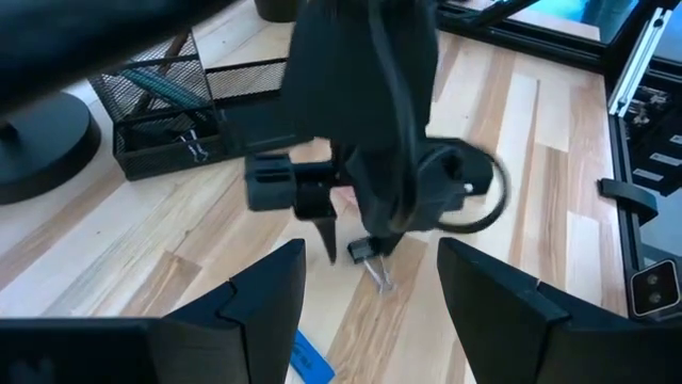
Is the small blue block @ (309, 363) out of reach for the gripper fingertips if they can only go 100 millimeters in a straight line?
yes
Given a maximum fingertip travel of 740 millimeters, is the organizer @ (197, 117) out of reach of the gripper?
no
